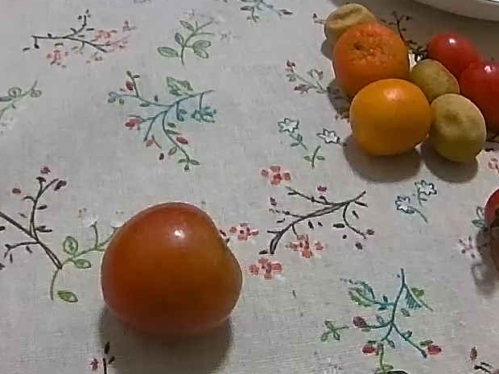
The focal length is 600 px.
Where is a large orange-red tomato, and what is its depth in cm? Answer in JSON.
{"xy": [170, 269], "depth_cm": 17.3}
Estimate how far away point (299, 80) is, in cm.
27.8
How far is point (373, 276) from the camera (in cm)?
21.3
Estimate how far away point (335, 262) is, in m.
0.217
